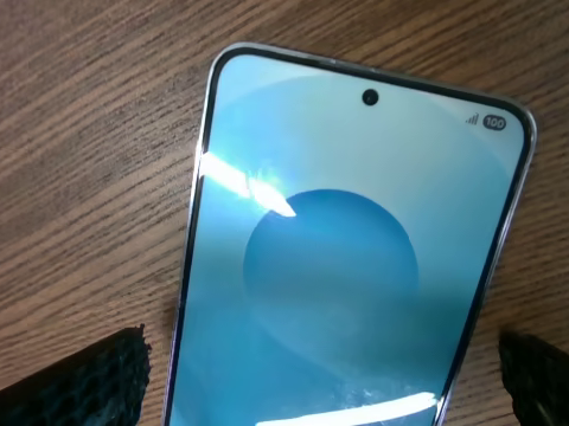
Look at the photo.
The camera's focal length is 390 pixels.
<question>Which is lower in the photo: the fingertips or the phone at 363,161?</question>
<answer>the fingertips</answer>
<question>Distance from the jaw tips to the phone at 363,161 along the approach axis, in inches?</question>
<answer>0.6 inches</answer>
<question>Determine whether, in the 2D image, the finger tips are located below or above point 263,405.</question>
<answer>above</answer>
